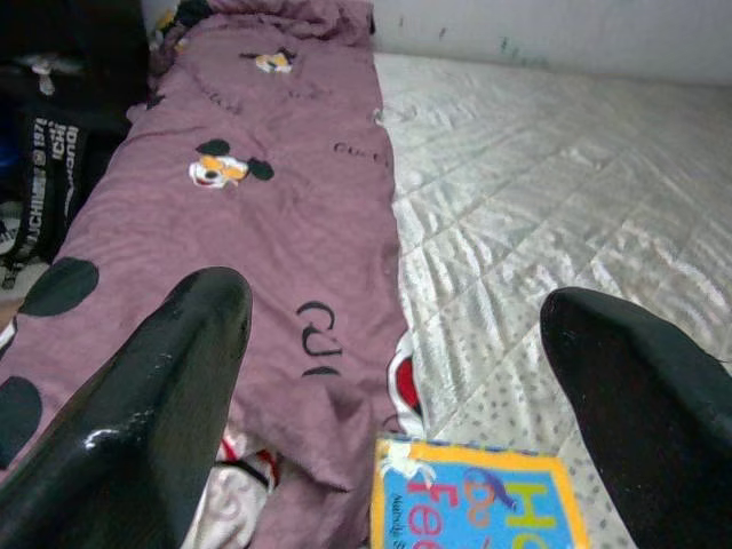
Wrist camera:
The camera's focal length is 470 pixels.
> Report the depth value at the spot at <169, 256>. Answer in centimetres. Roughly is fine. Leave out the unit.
53
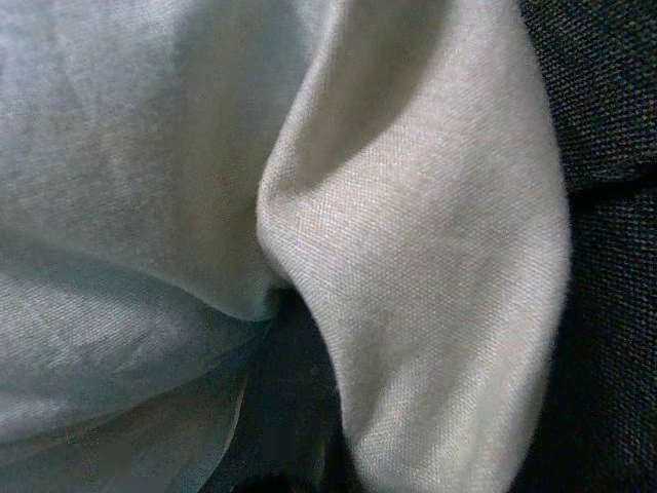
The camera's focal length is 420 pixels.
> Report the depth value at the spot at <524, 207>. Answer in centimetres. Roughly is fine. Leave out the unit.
6
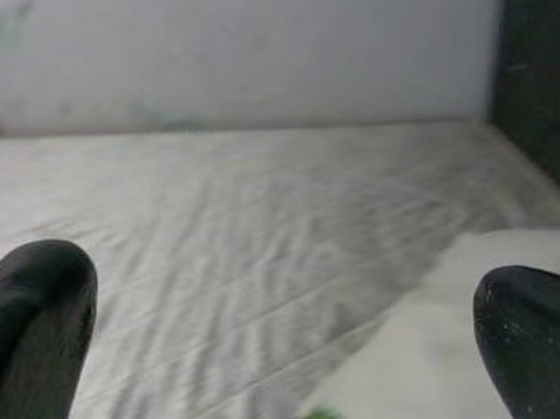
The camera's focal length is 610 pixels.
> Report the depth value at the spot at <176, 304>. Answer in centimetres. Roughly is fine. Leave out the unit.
79
